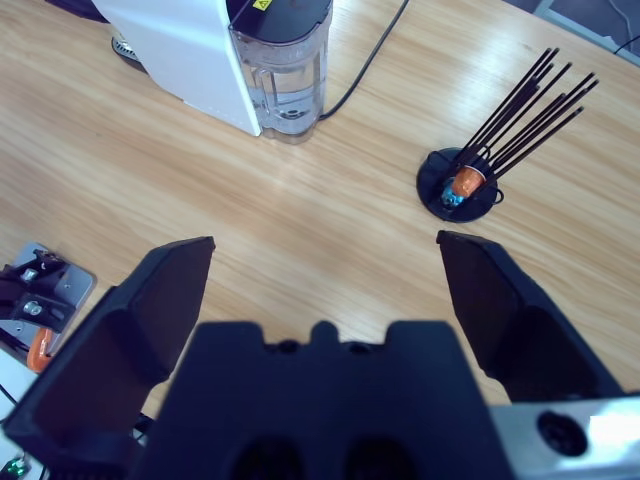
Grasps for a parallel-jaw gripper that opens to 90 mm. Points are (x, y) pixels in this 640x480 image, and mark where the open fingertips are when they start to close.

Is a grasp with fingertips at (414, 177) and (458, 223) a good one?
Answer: No

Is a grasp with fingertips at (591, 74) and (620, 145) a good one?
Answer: No

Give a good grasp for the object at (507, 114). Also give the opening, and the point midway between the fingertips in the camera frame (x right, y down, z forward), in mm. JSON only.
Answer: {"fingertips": [[503, 80], [567, 140]], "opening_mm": 78, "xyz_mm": [185, -128, 262]}

